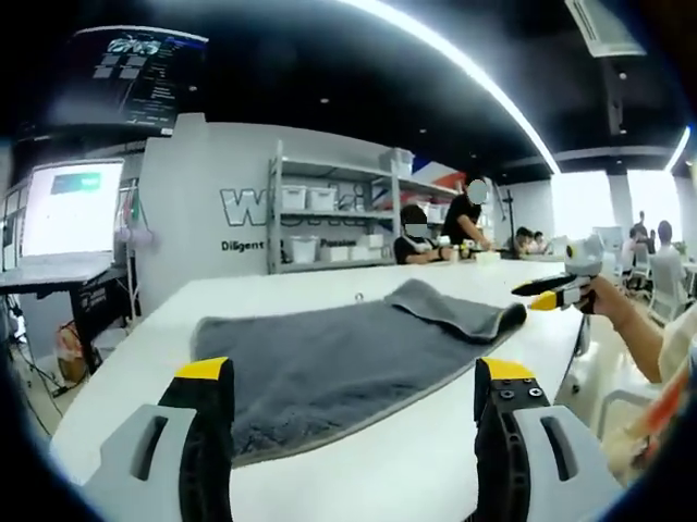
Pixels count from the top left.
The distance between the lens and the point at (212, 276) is 2.4 m.
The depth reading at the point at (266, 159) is 2.6 m.
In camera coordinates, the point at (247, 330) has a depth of 0.3 m.
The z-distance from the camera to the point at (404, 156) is 3.0 m.
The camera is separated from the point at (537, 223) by 4.3 m.
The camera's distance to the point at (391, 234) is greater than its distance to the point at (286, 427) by 3.4 m.
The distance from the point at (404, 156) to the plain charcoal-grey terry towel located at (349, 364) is 3.3 m.
